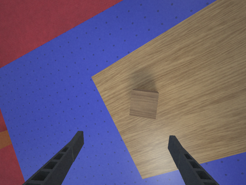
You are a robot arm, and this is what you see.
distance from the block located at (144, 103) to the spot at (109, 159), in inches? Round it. It comes to 9 inches.
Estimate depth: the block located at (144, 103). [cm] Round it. About 23 centimetres from the camera.
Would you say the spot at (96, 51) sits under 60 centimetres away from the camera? Yep.
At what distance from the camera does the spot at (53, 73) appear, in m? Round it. It's roughly 0.34 metres from the lens.
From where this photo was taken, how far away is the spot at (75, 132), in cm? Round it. The depth is 34 centimetres.
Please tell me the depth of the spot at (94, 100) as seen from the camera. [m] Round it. That's 0.32 metres.
